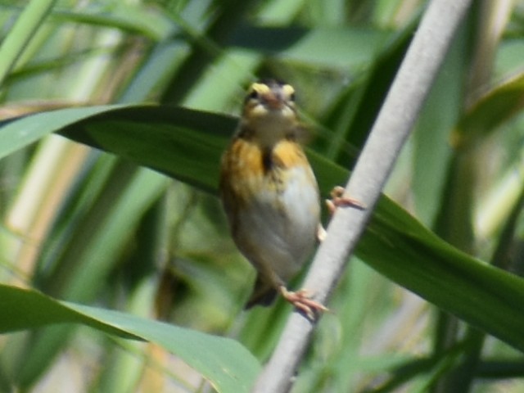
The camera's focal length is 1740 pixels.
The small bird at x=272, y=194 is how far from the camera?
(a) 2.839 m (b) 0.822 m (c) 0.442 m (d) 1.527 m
b

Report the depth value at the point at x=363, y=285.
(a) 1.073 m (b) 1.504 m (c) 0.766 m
c

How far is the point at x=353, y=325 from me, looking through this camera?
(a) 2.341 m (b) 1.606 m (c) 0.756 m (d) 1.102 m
c

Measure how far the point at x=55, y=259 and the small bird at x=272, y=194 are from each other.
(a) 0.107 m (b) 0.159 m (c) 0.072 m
a

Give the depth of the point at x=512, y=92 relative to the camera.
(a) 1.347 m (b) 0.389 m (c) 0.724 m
c

